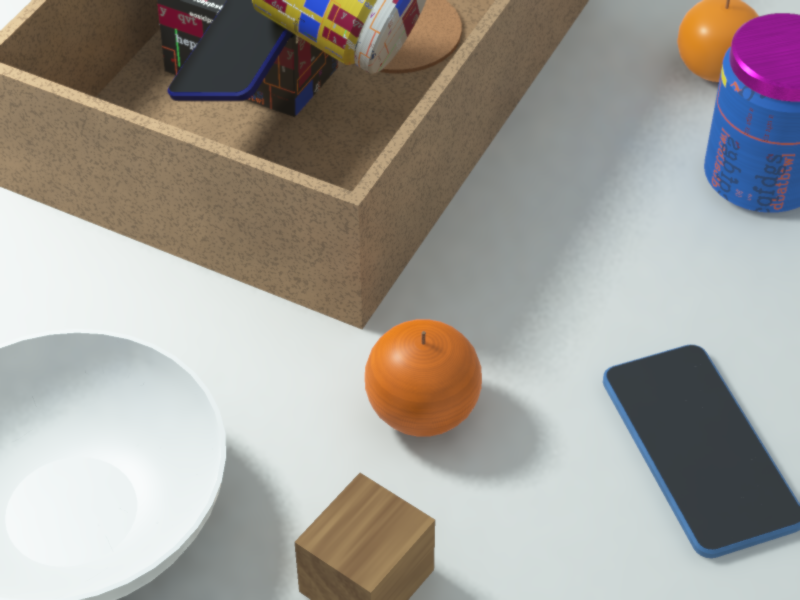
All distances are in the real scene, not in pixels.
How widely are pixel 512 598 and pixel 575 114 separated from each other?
428mm

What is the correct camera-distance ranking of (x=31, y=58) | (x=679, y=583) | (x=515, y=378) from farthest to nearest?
(x=31, y=58)
(x=515, y=378)
(x=679, y=583)

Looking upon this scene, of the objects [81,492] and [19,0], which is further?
[19,0]

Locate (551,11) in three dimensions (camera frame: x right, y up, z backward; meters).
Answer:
(0.116, 0.220, -1.272)

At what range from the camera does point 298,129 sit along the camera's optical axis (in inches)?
49.39

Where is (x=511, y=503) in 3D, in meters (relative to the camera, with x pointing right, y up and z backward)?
(0.069, -0.126, -1.036)

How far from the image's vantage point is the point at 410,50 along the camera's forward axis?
1.308 m

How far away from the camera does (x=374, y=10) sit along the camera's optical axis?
3.673ft

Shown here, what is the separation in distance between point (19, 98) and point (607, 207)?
420mm

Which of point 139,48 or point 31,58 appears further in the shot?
point 139,48

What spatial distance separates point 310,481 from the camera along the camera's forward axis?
1.047 m

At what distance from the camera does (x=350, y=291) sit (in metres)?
1.105

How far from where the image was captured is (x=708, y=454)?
105.0cm

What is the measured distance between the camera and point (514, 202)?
3.962 feet

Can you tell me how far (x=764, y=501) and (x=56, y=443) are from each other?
1.461 ft

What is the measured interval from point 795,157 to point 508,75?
219 millimetres

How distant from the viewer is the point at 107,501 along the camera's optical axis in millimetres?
1033
